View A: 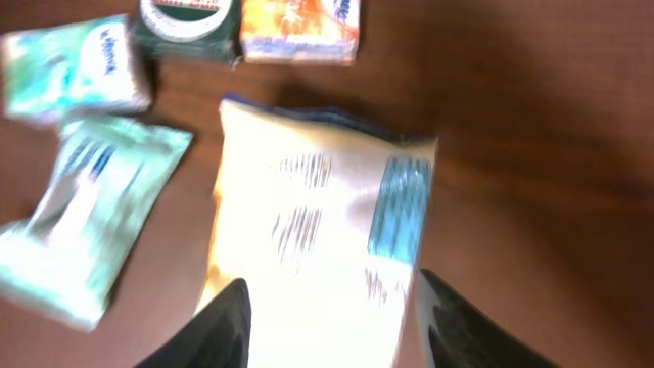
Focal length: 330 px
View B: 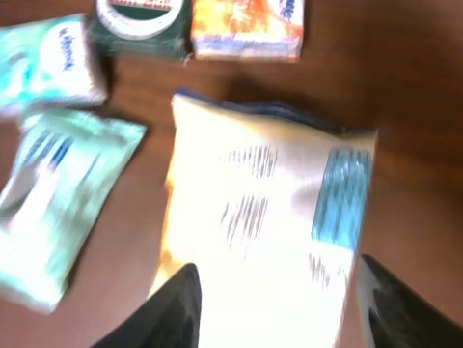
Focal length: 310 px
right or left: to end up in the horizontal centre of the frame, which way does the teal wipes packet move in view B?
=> right
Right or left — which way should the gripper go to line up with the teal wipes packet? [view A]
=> left
